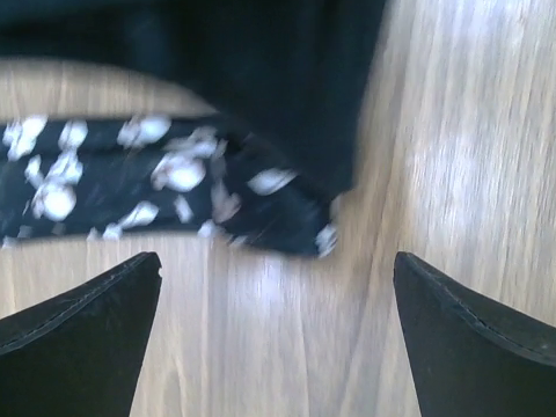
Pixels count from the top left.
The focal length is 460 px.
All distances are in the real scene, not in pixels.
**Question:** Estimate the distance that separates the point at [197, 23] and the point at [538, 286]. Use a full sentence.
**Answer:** Measured point to point, the point at [197, 23] and the point at [538, 286] are 162 mm apart.

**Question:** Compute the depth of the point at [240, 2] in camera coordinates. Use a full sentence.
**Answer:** The distance between the camera and the point at [240, 2] comes out to 106 mm.

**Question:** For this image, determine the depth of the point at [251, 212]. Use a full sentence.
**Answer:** The depth at the point at [251, 212] is 172 mm.

